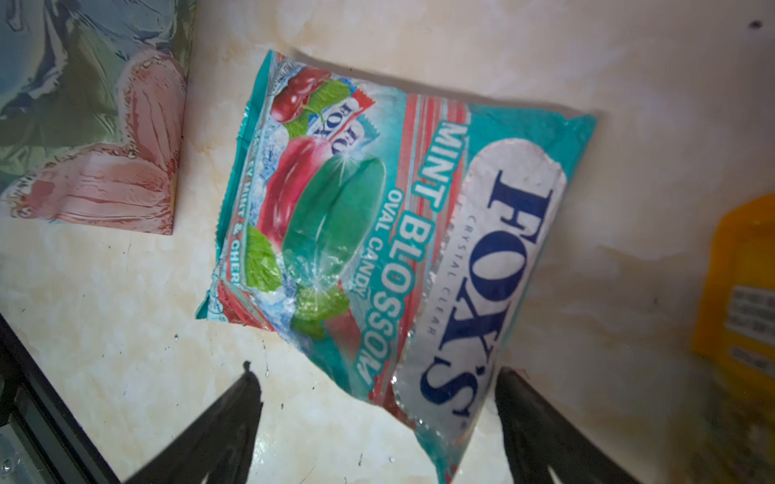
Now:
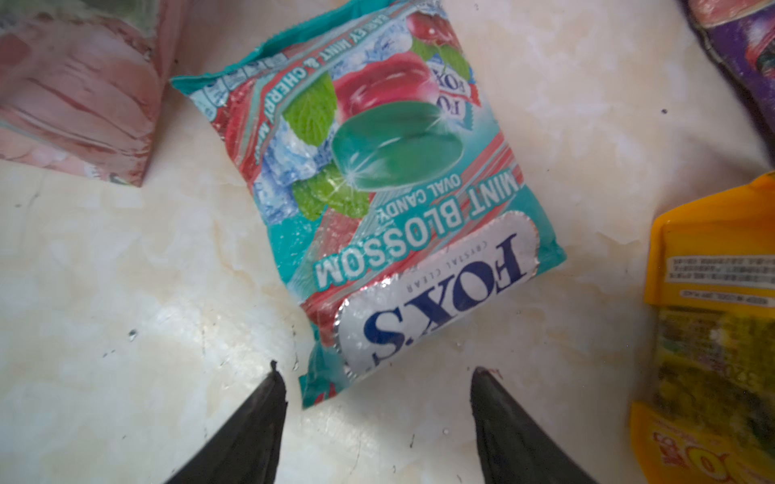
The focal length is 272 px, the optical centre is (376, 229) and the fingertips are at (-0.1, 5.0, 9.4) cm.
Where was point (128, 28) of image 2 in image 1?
[107, 146]
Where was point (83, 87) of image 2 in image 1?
[98, 189]
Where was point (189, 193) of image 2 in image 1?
[195, 237]
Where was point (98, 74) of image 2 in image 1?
[103, 179]
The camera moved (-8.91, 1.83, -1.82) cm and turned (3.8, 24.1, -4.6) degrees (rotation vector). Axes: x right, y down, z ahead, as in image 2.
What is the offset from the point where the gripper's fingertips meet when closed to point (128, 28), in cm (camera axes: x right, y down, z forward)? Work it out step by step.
In image 1: (107, 146)
Lens distortion: small
Without the rotation = (107, 146) rotated by (-3.8, -24.1, 4.6) degrees = (-280, 53)
Shift in x = -280 - 128 = -408 px
Pixels from centre = -280 - 376 = -656 px
Depth = (focal length * move right - pixels from centre * move ahead) / shift = (272 * (-8.91) - (-656) * (-1.82)) / (-408) = (-2423.52 - 1193.92) / (-408) = -3617.44 / (-408) = 8.9 cm
Right of the camera: about -8.1 cm
Down from the camera: about -6.1 cm
From the fingertips = (right, down, depth) - fingertips = (-8.1, -6.1, 8.9) - (-0.1, 5.0, 9.4) = (-8.0, -11.1, -0.5) cm
Between the fingers? no
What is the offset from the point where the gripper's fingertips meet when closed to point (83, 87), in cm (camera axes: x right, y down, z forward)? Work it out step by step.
In image 1: (98, 189)
Lens distortion: small
Without the rotation = (98, 189) rotated by (-3.8, -24.1, 4.6) degrees = (-335, 126)
Shift in x = -335 - 83 = -418 px
Pixels from centre = -335 - 376 = -711 px
Depth = (focal length * move right - pixels from centre * move ahead) / shift = (272 * (-8.91) - (-711) * (-1.82)) / (-418) = (-2423.52 - 1294.02) / (-418) = -3717.54 / (-418) = 8.9 cm
Right of the camera: about -9.6 cm
Down from the camera: about -4.4 cm
From the fingertips = (right, down, depth) - fingertips = (-9.6, -4.4, 8.9) - (-0.1, 5.0, 9.4) = (-9.5, -9.4, -0.5) cm
Between the fingers? no
